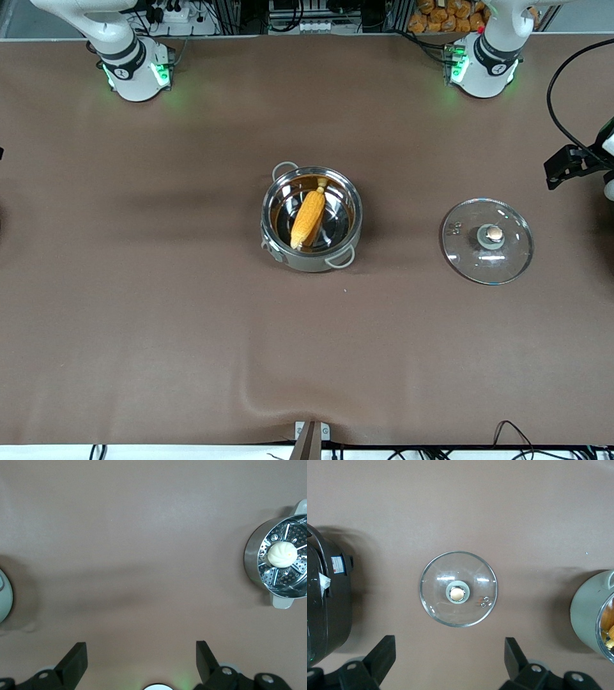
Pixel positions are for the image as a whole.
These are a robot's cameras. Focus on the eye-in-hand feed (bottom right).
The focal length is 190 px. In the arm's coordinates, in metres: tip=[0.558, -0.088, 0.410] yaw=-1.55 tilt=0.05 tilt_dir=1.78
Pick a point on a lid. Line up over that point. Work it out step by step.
Lid: at (457, 588)
Going straight down, the gripper lands at: (465, 586)
Gap right in the picture ≈ -0.019 m
Gap up in the picture ≈ -0.005 m
Picture right, in the arm's axes = (cos(yaw), sin(yaw)) = (cos(-1.55), sin(-1.55)) = (0.021, -1.000)
Picture up, in the arm's axes = (-sin(yaw), cos(yaw)) = (1.000, 0.021)
Move = gap right · picture right + gap up · picture up = -0.019 · (0.021, -1.000) + (-0.005) · (1.000, 0.021) = (-0.005, 0.019) m
New position = tip + move = (0.558, -0.088) + (-0.005, 0.019) = (0.553, -0.069) m
Length of the move = √((-0.005)² + 0.019²) = 0.01965 m
Already lined up (within 0.02 m)? 0.01965 < 0.02, so yes
